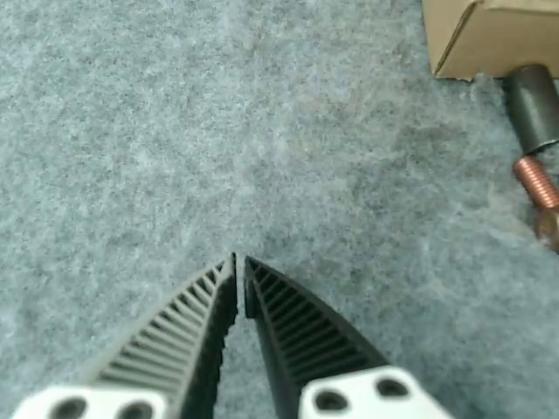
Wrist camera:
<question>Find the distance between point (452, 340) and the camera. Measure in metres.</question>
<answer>Its depth is about 0.139 m.</answer>
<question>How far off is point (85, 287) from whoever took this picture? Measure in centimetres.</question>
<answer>The depth is 15.4 cm.</answer>
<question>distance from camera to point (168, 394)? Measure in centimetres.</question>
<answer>Roughly 7.6 cm from the viewpoint.</answer>
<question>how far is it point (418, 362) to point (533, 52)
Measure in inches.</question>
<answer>Somewhere around 4.9 in.</answer>
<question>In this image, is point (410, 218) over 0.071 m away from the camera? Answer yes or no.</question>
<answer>Yes</answer>
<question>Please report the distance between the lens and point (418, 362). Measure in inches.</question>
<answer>5.4 in, roughly.</answer>
